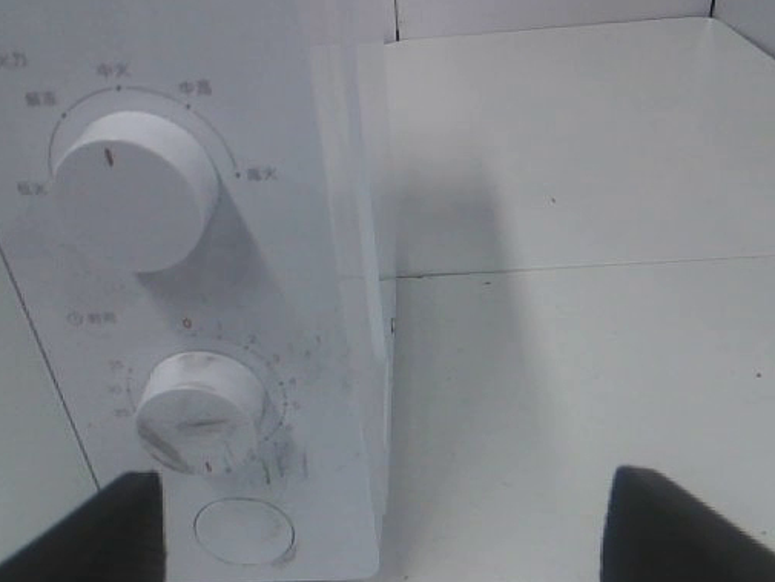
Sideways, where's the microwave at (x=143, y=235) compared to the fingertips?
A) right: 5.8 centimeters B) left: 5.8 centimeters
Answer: B
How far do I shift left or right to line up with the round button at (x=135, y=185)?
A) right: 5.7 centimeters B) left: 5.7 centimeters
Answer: B
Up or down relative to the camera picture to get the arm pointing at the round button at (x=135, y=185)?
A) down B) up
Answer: B
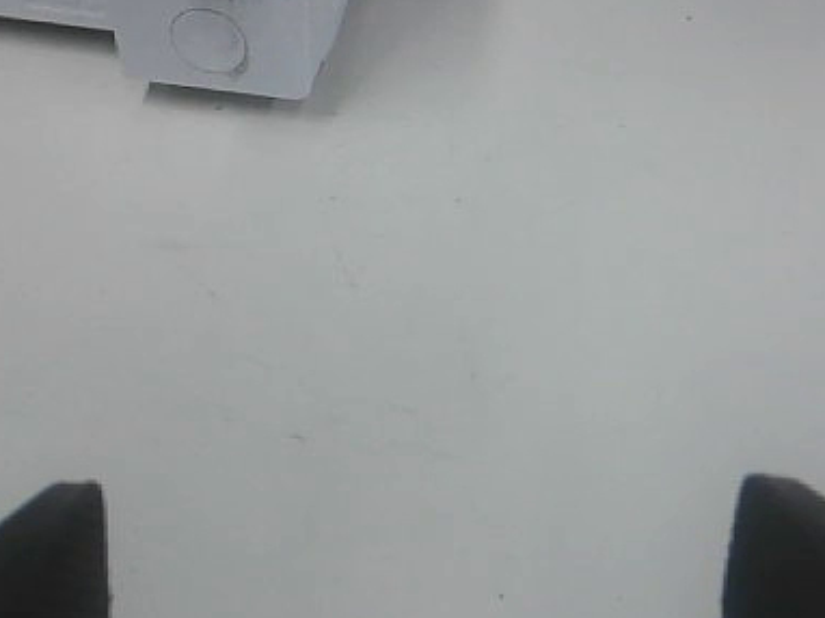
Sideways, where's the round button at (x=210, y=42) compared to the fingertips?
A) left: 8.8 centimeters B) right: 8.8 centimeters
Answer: A
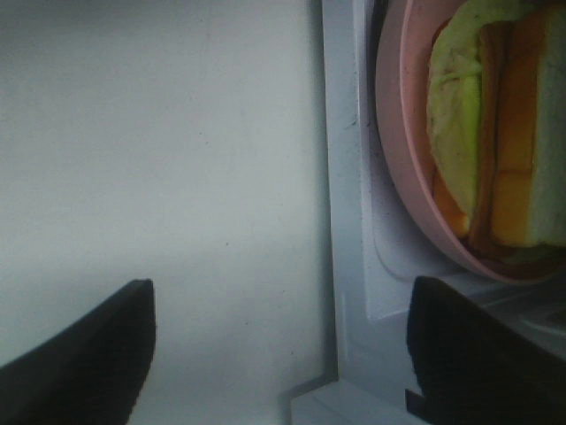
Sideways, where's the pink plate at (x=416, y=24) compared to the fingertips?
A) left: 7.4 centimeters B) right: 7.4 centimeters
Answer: B
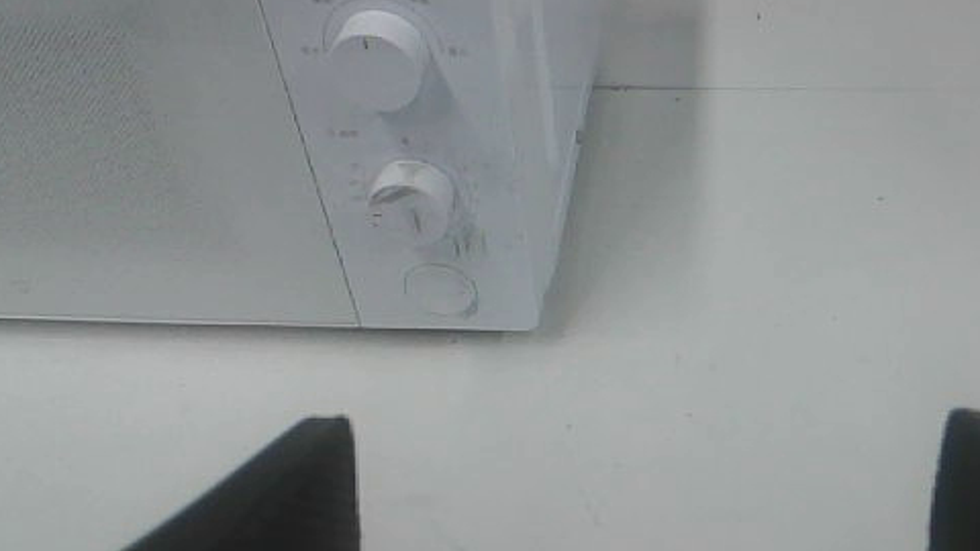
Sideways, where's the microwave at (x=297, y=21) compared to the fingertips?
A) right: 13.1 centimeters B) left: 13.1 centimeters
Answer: B
